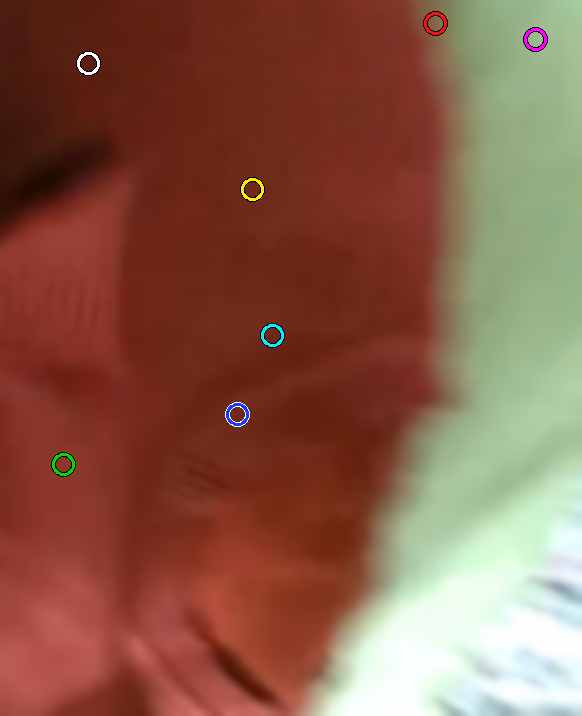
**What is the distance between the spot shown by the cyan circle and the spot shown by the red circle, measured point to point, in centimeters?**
About 10 cm.

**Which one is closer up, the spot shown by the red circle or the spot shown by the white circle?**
The spot shown by the white circle.

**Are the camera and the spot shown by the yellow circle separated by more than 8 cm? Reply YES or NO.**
YES.

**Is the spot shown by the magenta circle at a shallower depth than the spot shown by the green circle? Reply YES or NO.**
NO.

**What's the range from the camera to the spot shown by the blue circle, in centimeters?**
About 17 cm.

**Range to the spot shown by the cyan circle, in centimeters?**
About 17 cm.

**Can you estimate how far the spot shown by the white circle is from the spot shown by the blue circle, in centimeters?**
About 10 cm.

